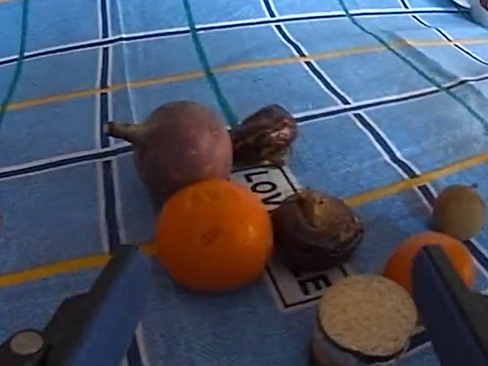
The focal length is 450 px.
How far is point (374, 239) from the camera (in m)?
0.199
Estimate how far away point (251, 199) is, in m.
0.175
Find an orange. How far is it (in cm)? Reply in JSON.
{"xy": [216, 238], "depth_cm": 15.7}
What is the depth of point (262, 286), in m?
0.175
